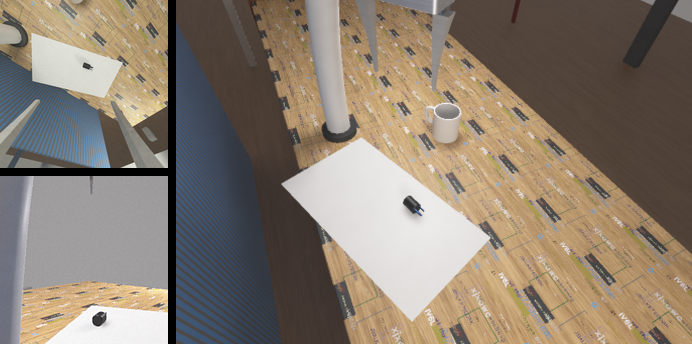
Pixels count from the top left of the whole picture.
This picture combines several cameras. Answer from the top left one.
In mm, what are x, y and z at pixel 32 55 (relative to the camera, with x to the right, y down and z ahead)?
(-241, -136, 357)

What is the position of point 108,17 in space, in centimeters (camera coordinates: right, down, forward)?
(9.6, -26.0, 29.7)

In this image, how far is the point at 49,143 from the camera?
48.0cm

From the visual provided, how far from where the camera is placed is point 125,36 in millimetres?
328

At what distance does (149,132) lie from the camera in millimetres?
1987

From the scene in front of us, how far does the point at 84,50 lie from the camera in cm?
35.1

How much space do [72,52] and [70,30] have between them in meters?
0.086

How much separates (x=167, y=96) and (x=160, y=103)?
0.064 m

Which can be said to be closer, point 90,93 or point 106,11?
point 106,11

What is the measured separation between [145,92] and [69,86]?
0.466 metres

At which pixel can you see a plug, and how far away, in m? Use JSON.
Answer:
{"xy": [87, 66], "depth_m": 0.360}

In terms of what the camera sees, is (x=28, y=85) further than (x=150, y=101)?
Yes

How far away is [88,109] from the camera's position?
3.300 feet

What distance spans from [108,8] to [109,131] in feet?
8.573

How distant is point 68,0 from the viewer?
273mm

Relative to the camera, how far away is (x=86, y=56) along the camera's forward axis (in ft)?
1.190

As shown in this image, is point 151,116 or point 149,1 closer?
point 149,1

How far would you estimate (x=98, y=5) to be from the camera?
280 mm
